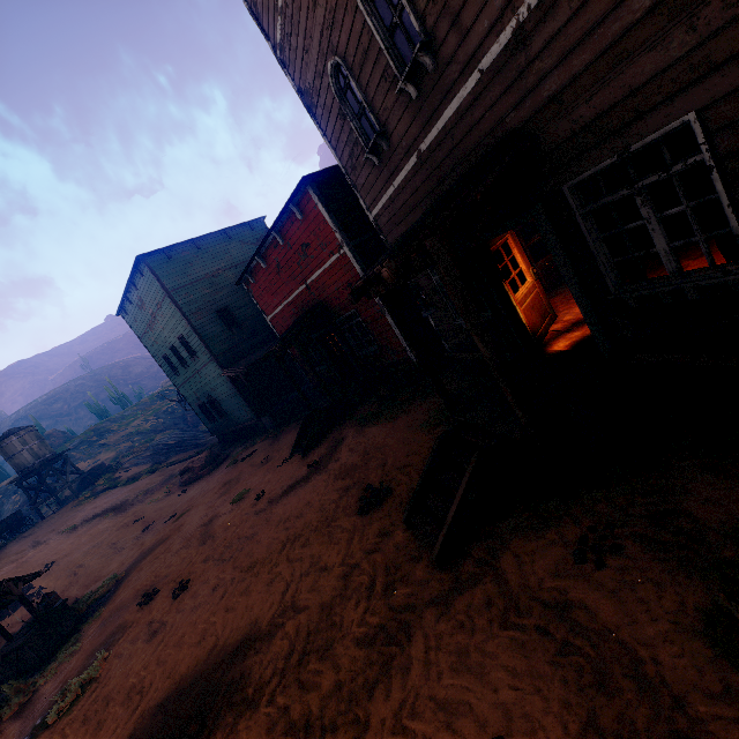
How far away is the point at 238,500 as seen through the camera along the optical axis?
12320mm

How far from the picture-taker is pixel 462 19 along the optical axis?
13.9 ft

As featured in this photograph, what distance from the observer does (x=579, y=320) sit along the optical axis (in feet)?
22.8

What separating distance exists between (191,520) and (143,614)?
199 inches

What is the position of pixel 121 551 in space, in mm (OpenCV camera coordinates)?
(-10505, 7714, 15672)

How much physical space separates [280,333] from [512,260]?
1097cm

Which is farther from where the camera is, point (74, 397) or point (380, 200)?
point (74, 397)

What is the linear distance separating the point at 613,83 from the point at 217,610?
9.67 meters

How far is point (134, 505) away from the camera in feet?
69.1

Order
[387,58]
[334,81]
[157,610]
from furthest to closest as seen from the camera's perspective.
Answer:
1. [157,610]
2. [334,81]
3. [387,58]

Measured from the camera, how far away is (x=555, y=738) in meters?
2.79

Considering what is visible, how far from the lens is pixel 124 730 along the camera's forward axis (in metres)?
5.62

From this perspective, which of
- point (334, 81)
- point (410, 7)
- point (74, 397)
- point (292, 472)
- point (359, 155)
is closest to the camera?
point (410, 7)

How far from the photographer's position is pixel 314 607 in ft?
18.4

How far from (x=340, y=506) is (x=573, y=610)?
528 cm

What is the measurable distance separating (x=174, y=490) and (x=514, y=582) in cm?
2114

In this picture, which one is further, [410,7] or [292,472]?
[292,472]

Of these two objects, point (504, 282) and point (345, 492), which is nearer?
point (504, 282)

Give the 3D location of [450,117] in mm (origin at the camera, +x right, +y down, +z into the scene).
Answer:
(1148, -3558, 5211)

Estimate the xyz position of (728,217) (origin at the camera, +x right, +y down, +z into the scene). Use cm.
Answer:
(312, -132, 322)

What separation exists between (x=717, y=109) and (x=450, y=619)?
17.6 ft

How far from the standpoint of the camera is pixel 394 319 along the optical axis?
637cm

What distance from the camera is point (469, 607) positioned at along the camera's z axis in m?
4.17
